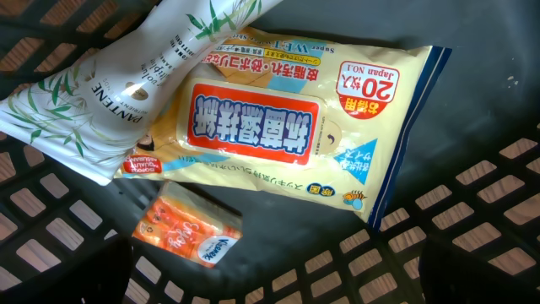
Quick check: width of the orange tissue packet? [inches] 2.0 inches.
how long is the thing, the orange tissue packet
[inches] 2.8 inches.
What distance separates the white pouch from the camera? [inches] 5.4 inches.
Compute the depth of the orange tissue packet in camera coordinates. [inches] 8.4 inches.
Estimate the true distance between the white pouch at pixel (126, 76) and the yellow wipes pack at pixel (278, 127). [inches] 3.5 inches.
